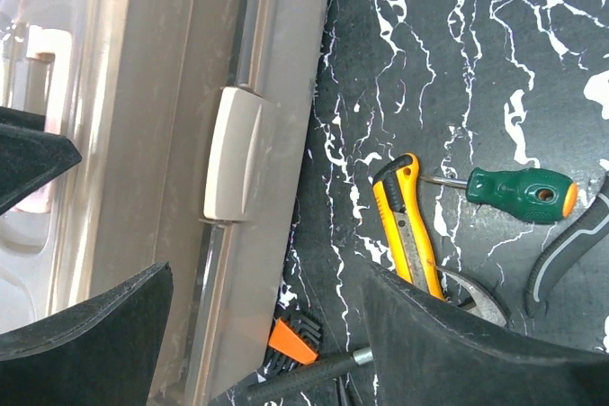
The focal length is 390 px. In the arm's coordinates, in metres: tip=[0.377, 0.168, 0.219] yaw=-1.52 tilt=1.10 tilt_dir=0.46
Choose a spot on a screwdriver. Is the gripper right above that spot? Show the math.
Screwdriver: pixel (532, 193)
Where the gripper would land: (407, 257)
Gap right in the image ≈ 0.083 m
Gap up in the image ≈ 0.040 m
Image right, in the arm's axes = (cos(yaw), sin(yaw)) = (cos(-1.52), sin(-1.52)) = (0.051, -0.999)
Image up, in the arm's axes = (-sin(yaw), cos(yaw)) = (0.999, 0.051)
Move = gap right * image right + gap up * image up = 0.083 * (0.051, -0.999) + 0.040 * (0.999, 0.051) = (0.044, -0.081) m
New position = tip + move = (0.377, 0.168) + (0.044, -0.081) = (0.421, 0.087) m
Length of the move = sqrt(0.044^2 + (-0.081)^2) = 0.092 m
Lined up (within 0.02 m)? 0.092 >= 0.02, so no
